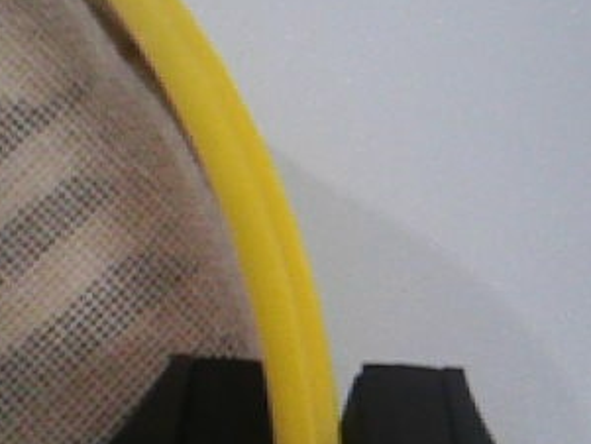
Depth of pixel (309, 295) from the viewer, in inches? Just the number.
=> 4.2
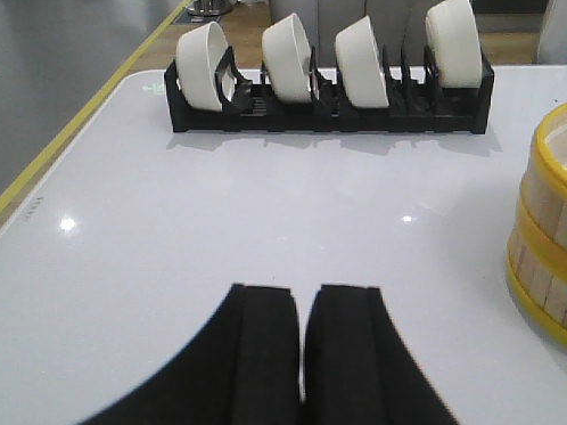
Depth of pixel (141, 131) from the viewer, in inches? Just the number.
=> 29.1
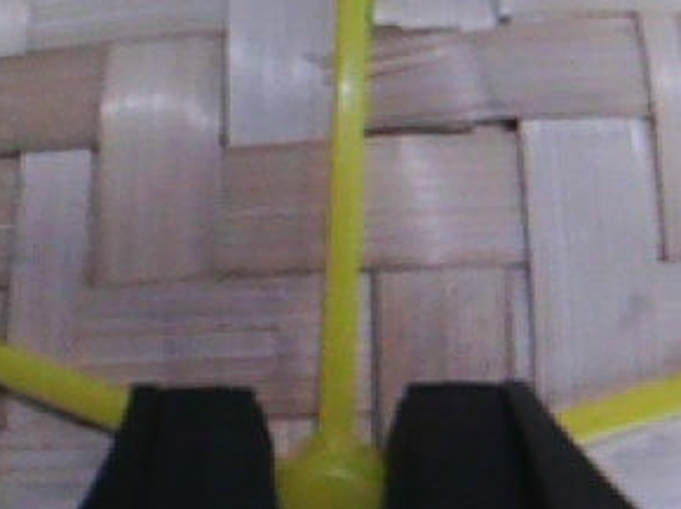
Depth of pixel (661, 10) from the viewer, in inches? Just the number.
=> 5.7
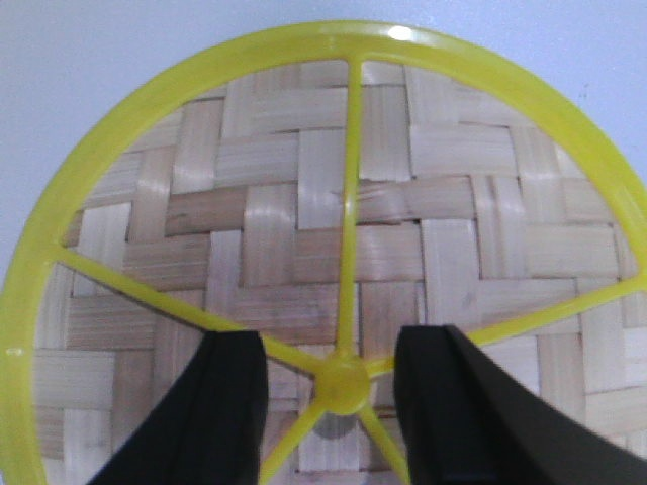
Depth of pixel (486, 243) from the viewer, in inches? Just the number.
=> 5.6
